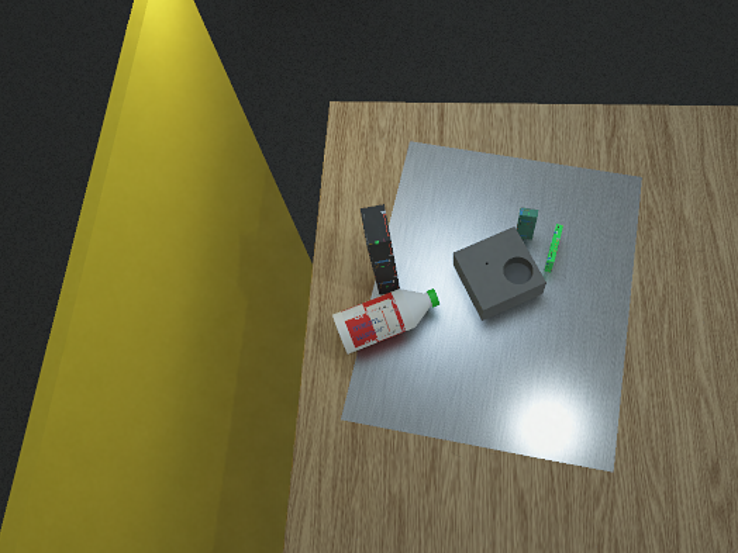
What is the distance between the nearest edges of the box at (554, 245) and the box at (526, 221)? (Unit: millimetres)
34
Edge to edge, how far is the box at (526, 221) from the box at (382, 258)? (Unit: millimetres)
217
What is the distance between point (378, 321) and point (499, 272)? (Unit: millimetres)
218
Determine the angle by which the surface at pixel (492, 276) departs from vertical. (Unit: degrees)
90
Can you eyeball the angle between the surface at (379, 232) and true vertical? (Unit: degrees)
90
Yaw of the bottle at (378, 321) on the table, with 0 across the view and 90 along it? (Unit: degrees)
20
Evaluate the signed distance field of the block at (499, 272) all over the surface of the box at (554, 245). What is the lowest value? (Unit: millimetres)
21
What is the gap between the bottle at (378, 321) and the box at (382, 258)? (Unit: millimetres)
12
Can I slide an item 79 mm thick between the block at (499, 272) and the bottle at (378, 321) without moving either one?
No
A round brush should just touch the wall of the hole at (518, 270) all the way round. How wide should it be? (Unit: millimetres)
50
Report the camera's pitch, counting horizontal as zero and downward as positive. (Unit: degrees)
66
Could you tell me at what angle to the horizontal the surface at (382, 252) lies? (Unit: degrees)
90
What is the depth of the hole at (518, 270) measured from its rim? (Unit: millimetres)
24
